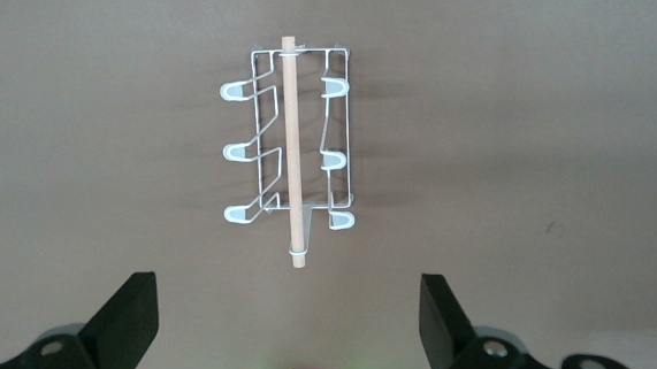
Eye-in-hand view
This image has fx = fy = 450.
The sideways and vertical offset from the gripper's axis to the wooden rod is 19 millimetres to the left and 128 millimetres up.
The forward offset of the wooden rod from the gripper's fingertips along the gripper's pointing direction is 297 millimetres.
